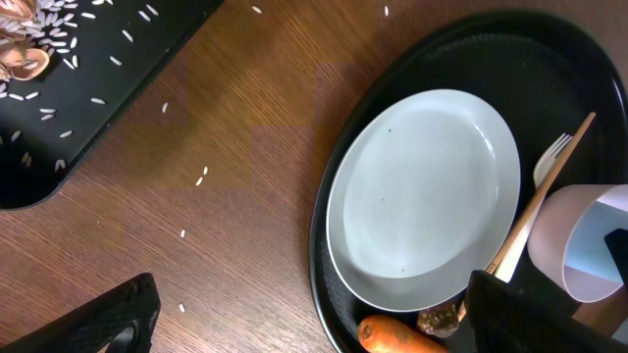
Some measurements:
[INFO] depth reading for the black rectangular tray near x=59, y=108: 18.0 cm
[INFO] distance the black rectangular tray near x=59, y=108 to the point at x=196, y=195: 9.2 cm
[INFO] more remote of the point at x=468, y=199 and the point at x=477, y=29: the point at x=468, y=199
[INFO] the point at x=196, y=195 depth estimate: 21.9 cm
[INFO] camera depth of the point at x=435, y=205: 28.3 cm
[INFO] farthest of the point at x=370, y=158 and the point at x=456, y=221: the point at x=456, y=221
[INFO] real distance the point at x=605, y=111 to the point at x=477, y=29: 18.5 cm
